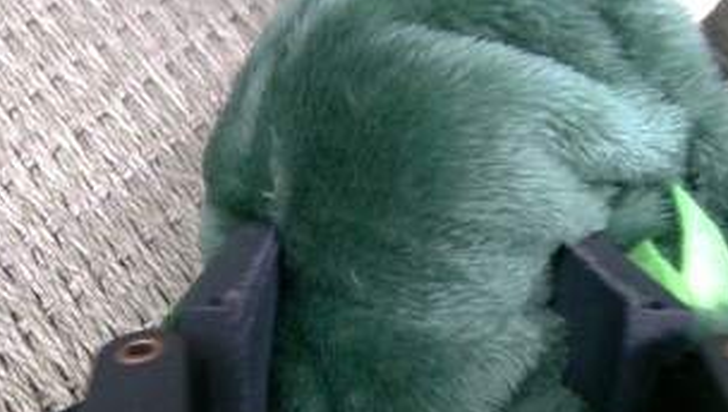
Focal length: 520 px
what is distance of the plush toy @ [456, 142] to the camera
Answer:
3.3 inches
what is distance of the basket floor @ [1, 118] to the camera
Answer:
7.7 inches
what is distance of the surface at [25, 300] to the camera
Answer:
7.1 inches
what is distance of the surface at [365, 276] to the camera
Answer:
3.5 inches
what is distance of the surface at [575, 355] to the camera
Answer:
3.3 inches
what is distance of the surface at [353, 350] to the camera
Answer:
3.4 inches
